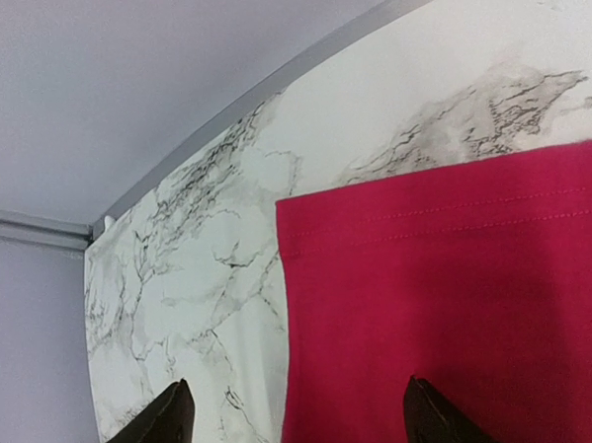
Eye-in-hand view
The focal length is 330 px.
1. How far back from the lens is the surface at (224, 261), in cm? Format: JSON
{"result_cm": 16.9}
2. The surface at (307, 12) or the surface at (153, 197): which one is nearer the camera? Format: JSON
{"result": "surface at (307, 12)"}
3. In this image, which is closer: the surface at (504, 419) or the surface at (14, 241)? Format: JSON
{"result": "surface at (504, 419)"}
4. Which object has the greater depth, the surface at (96, 220) or the surface at (403, 91)? Format: JSON
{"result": "surface at (96, 220)"}
